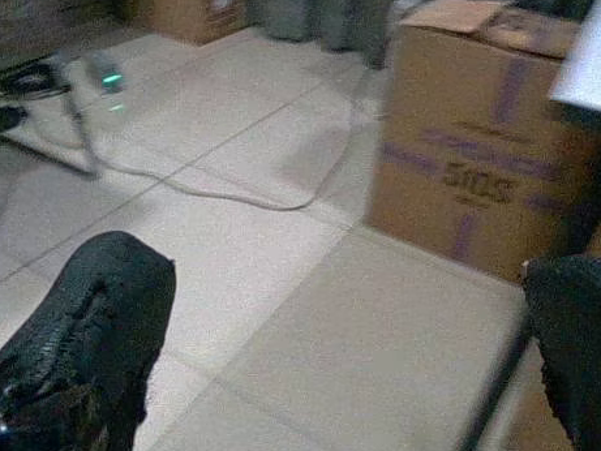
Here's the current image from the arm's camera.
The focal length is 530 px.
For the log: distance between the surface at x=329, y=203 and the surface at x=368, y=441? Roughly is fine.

650 mm

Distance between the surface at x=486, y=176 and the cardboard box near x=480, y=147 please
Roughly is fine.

64 mm

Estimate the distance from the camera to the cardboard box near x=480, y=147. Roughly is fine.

1039 mm

